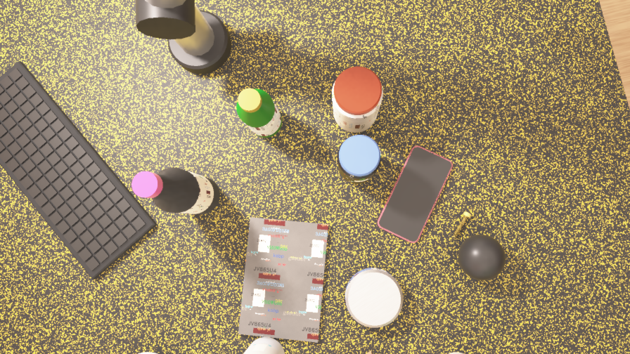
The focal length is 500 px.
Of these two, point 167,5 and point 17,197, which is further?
point 17,197

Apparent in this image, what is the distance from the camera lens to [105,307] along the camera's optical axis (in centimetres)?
79.2

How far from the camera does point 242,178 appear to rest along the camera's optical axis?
0.799 metres

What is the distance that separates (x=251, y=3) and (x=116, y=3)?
8.98 inches

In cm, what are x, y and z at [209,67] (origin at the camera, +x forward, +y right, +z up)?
(78.9, -16.7, 17.3)

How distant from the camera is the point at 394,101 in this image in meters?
0.797

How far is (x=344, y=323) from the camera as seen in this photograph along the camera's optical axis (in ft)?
2.523

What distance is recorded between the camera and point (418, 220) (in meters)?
0.769

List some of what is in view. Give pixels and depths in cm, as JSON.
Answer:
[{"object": "bolt", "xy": [462, 223], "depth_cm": 76.5}, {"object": "jar", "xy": [356, 99], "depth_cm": 66.5}, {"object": "keyboard", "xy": [65, 175], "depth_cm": 79.7}, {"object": "book", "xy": [283, 279], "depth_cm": 77.1}]

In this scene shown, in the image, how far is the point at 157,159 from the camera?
0.809 m

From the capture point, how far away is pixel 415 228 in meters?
0.768

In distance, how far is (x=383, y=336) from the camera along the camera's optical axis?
764mm

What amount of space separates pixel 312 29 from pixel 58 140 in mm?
446

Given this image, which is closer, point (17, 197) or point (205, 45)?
point (205, 45)

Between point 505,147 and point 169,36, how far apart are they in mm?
523

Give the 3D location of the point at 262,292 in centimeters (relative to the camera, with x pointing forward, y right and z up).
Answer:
(77.1, -8.1, -17.8)

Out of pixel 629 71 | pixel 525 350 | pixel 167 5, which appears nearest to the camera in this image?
pixel 167 5

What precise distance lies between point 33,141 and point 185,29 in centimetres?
35.1
